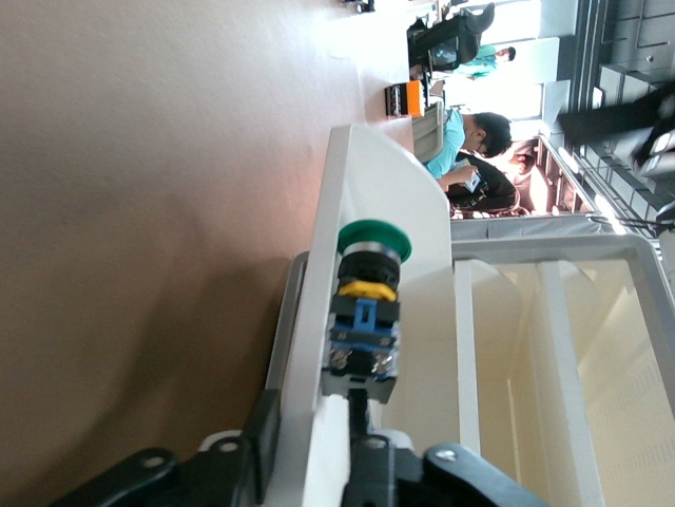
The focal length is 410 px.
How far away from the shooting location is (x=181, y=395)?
225mm

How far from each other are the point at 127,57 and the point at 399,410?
294 mm

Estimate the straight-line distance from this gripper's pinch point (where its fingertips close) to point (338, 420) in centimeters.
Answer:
5.7

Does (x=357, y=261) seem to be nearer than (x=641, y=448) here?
Yes

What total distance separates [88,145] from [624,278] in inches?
14.35

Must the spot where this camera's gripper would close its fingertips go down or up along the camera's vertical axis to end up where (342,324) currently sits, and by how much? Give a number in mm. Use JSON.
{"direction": "up", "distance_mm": 37}

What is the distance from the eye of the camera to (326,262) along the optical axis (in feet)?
0.552

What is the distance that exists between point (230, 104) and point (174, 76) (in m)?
0.058

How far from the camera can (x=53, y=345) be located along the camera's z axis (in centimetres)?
15.4

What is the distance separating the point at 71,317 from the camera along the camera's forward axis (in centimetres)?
16.2

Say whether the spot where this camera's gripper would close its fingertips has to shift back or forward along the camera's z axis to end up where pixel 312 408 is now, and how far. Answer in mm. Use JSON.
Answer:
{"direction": "back", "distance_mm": 26}

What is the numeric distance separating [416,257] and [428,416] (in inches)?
4.86

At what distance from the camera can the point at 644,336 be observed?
295 mm

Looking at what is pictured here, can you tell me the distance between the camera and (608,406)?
1.153 feet

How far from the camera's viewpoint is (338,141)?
0.675 feet

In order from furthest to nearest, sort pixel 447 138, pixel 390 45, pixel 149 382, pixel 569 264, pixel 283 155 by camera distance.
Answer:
pixel 447 138 > pixel 390 45 > pixel 283 155 > pixel 569 264 > pixel 149 382

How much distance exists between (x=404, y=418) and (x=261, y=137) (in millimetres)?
248

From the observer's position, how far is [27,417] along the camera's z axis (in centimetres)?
14.5

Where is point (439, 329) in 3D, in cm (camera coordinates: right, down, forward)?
(8.3, 6.0, 34.3)

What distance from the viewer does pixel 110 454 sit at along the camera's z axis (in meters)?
0.178

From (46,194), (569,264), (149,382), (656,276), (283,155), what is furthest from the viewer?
(283,155)

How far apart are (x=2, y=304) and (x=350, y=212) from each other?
6.68 inches

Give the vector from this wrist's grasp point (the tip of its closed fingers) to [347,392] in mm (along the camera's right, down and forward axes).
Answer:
(13, -11, -9)

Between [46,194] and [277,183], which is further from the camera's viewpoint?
[277,183]

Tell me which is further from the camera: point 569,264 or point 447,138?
point 447,138

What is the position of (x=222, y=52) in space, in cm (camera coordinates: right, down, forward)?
(-7.9, -13.8, 27.2)

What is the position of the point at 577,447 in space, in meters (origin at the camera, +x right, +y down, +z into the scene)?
(0.144, 0.115, 0.246)
